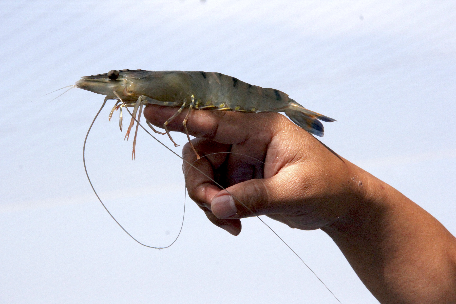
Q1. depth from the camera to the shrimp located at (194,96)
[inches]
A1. Depth: 15.1in.

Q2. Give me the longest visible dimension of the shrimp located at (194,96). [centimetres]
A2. Around 20.5cm, longest side.

